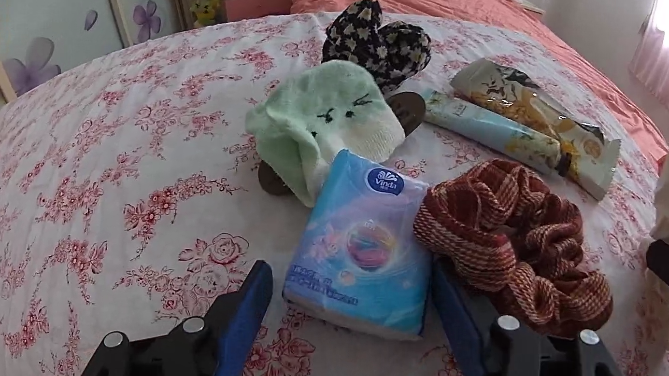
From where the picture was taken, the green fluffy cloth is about 154 mm away.
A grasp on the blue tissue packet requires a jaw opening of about 50 mm.
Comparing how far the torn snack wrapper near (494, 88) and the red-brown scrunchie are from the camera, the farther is the torn snack wrapper.
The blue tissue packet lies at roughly 103 mm from the camera.
